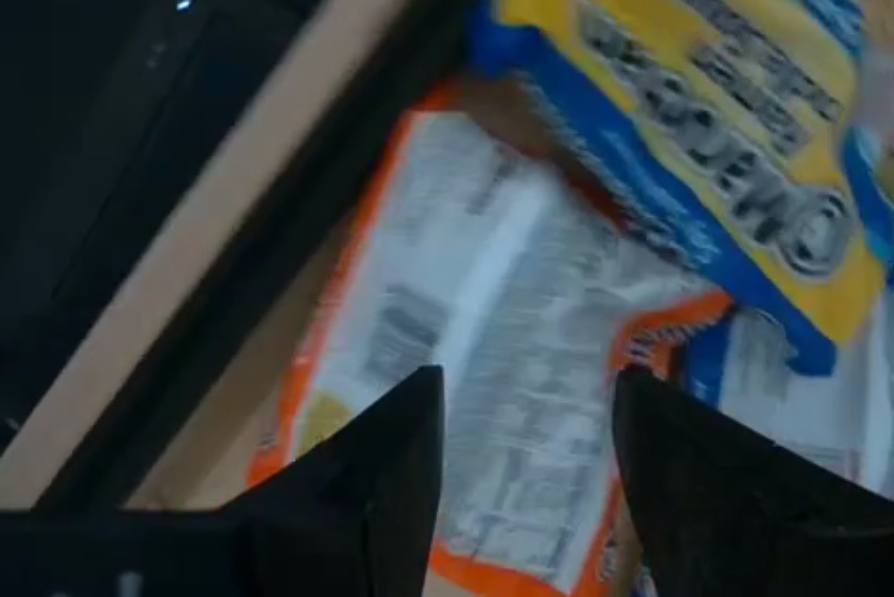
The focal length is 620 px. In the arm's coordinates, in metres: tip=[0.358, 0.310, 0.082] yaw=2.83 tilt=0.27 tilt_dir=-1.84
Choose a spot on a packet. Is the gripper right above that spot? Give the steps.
Packet: pixel (517, 401)
Where the gripper would land: (527, 358)
Gap right in the picture: about -0.003 m
Gap up in the picture: about -0.011 m
Picture right, in the arm's axes = (cos(yaw), sin(yaw)) = (cos(2.83), sin(2.83)) = (-0.952, 0.307)
Picture up, in the arm's axes = (-sin(yaw), cos(yaw)) = (-0.307, -0.952)
Move = gap right * picture right + gap up * picture up = -0.003 * (-0.952, 0.307) + (-0.011) * (-0.307, -0.952) = (0.006, 0.010) m
Goal = tip + move = (0.358, 0.310) + (0.006, 0.010) = (0.364, 0.320) m
Distance to move = sqrt(0.006^2 + 0.010^2) = 0.012 m
Lined up (within 0.02 m)? 0.012 < 0.02, so yes
